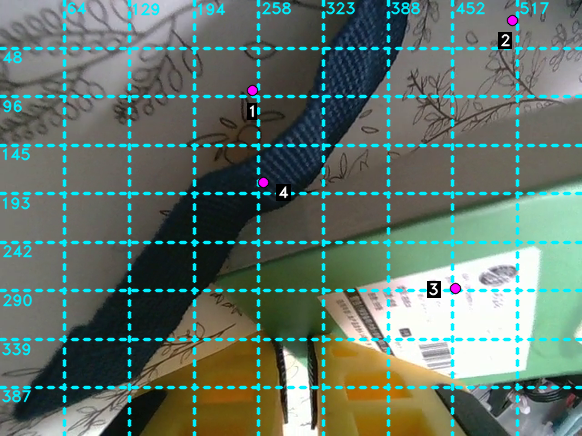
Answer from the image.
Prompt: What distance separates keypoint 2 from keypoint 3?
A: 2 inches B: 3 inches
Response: B

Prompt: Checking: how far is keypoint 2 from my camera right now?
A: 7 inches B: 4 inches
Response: B

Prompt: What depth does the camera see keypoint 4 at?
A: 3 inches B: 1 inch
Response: A

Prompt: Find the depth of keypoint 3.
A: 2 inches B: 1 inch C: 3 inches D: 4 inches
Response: C

